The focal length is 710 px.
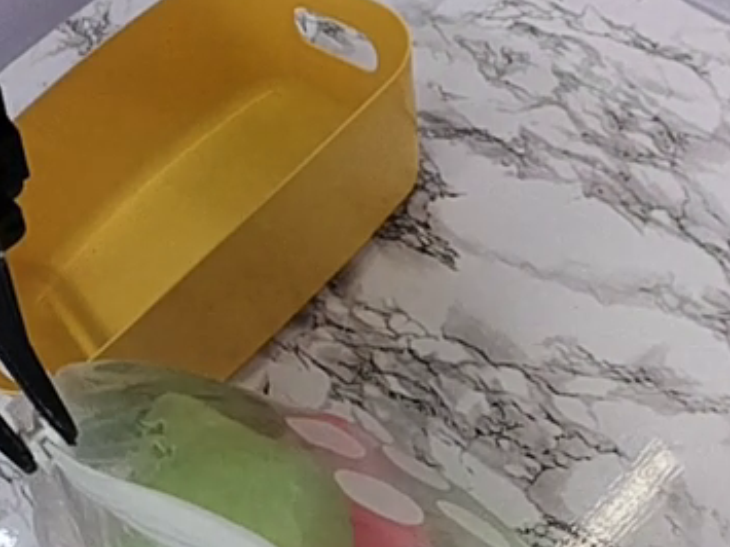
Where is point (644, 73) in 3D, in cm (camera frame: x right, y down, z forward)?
(21.1, -15.0, 49.3)

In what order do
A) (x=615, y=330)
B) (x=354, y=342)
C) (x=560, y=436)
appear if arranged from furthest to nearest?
1. (x=354, y=342)
2. (x=615, y=330)
3. (x=560, y=436)

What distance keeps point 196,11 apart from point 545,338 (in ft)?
1.081

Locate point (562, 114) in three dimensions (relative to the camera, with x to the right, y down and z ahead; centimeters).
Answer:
(14.1, -11.3, 48.6)

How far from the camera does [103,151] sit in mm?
490

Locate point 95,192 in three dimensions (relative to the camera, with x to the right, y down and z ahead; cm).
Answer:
(-19.9, -6.2, 49.9)

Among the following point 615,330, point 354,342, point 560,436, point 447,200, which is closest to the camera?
point 560,436

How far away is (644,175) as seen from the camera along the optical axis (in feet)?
1.458

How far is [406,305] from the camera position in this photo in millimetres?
429

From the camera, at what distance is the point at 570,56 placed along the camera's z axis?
51.5 centimetres

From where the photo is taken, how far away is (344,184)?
383 millimetres

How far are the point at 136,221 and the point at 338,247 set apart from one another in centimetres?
17.8

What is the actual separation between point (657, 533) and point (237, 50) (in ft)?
1.423

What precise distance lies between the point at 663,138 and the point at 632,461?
0.749ft

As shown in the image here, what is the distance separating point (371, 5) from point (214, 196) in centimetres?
18.1

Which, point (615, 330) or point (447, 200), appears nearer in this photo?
point (615, 330)

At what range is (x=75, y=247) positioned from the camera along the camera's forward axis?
1.634 ft

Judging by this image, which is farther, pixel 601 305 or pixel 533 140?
pixel 533 140

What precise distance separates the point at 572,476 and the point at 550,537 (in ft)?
0.115

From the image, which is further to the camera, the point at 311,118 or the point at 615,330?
the point at 311,118

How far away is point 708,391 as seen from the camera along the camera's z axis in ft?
1.185

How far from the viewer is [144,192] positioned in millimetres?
520

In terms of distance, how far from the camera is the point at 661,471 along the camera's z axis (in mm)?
344
